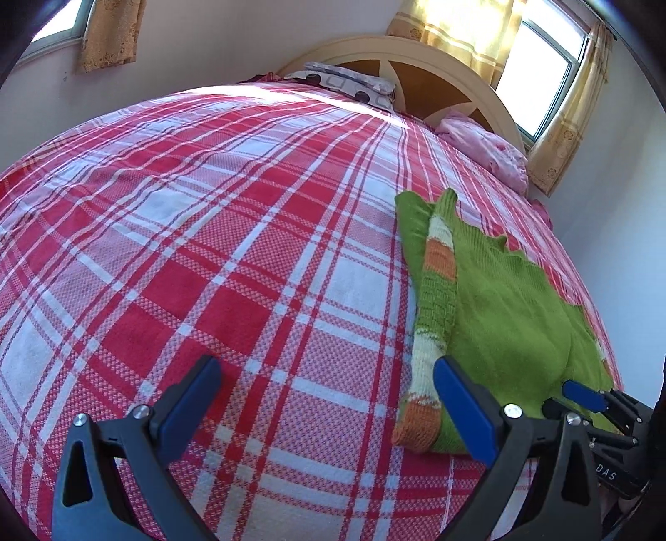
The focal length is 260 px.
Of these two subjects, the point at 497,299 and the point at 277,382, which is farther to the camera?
the point at 497,299

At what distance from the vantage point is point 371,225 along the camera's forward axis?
231 mm

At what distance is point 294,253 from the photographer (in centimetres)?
17.6

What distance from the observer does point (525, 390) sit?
0.134 meters

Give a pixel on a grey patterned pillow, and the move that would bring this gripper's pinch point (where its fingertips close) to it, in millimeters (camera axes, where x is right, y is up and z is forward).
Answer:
(349, 81), offset (129, 1092, 887)

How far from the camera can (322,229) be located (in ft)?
0.664

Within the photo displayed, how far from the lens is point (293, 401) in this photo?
0.109 metres

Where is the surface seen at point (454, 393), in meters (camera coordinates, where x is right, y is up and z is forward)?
(0.052, -0.044, 0.086)

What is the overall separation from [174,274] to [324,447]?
0.123 meters

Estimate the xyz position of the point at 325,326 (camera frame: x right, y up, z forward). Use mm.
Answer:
(0, -24, 144)

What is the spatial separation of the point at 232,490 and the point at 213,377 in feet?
0.166

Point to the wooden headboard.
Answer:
(437, 62)

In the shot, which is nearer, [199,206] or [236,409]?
[236,409]

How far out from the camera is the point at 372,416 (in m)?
0.115

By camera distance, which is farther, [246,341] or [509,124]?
[509,124]

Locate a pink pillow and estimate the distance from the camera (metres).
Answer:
(487, 150), 0.964 metres

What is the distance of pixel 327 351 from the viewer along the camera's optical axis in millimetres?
133

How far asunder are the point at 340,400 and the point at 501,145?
151.1 centimetres

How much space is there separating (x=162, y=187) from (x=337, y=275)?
0.559 ft

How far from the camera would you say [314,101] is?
2.149 ft
